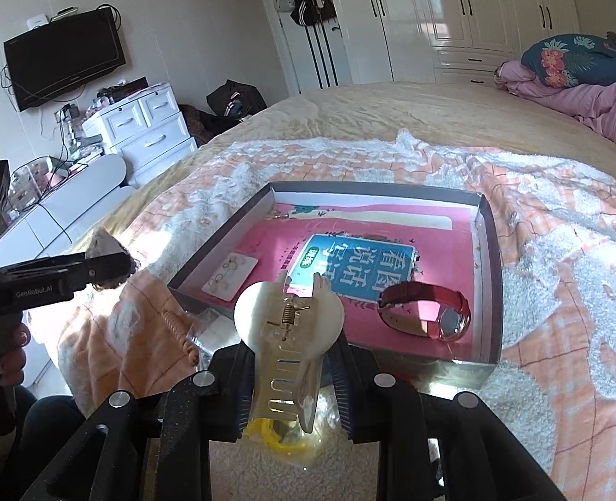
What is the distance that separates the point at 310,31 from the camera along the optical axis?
254.7 cm

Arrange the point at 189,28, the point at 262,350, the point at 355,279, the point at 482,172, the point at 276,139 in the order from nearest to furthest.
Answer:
1. the point at 262,350
2. the point at 355,279
3. the point at 482,172
4. the point at 276,139
5. the point at 189,28

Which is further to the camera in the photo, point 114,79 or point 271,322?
point 114,79

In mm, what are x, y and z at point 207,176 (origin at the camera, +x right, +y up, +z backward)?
(-230, 172, -606)

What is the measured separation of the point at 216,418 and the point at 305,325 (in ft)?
0.152

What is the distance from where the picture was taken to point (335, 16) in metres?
2.292

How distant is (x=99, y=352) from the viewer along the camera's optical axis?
24.4 cm

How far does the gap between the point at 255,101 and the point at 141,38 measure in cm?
111.1

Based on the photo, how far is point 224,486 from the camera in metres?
0.138

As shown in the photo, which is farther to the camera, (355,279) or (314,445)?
(355,279)

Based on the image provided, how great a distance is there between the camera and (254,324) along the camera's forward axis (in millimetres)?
100

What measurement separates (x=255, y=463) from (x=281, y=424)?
0.035m

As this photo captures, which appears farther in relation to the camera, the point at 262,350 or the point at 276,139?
the point at 276,139

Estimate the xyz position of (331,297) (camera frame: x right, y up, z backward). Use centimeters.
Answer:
(0.9, -1.8, -10.5)

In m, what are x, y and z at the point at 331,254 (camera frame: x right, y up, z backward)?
(0.026, -0.004, -0.306)

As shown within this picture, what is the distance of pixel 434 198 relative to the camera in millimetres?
322

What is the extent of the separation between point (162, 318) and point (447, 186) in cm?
41.7

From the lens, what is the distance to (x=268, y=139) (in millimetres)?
754

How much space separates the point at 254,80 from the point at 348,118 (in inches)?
93.79

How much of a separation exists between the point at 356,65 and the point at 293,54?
1091 millimetres

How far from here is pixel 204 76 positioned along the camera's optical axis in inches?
77.55

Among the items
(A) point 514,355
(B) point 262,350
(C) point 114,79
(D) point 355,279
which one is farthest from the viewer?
(C) point 114,79

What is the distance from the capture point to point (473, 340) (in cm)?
19.4
